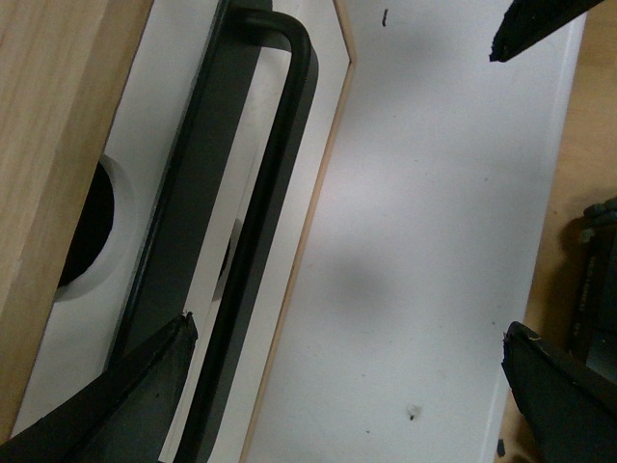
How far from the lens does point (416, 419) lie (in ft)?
0.830

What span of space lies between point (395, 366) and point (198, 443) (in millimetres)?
173

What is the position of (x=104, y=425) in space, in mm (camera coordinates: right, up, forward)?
(-35, -33, 66)

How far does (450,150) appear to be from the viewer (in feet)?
0.890

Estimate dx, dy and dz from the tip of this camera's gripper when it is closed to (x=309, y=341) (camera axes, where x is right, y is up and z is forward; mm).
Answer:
(-8, -54, 177)

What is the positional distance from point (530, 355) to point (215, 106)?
120mm

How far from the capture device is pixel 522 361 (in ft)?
0.305

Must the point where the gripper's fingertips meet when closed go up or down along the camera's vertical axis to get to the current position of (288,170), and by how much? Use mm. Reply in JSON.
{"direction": "up", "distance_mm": 44}

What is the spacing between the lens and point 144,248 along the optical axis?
120mm

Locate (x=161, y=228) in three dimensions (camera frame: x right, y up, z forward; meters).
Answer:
(-0.046, 0.003, 0.121)

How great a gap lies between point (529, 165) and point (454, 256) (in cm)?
7.9

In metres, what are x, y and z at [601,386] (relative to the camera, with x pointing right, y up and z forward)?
(0.058, -0.029, 0.075)

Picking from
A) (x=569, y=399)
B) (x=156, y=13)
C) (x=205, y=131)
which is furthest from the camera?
(x=205, y=131)

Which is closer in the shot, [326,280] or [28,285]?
[28,285]

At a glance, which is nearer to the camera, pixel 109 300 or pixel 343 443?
pixel 109 300

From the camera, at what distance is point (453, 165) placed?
270 millimetres

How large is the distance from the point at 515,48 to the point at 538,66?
0.172 metres

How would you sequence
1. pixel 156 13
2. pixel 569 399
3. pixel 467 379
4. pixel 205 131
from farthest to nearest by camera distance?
pixel 467 379
pixel 205 131
pixel 156 13
pixel 569 399

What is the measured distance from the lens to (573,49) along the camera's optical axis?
26.3 cm

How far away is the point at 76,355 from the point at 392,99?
0.853 ft

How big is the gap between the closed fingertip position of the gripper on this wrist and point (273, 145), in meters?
0.060

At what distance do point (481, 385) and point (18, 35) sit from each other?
278 millimetres

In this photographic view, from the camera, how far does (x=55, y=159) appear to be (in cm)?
8.6

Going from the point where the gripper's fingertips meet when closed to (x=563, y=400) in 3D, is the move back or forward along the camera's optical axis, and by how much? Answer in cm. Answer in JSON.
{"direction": "back", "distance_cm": 2.2}

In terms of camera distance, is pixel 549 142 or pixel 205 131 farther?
pixel 549 142

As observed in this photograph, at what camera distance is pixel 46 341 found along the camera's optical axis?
95mm

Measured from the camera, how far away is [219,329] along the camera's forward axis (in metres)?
0.121
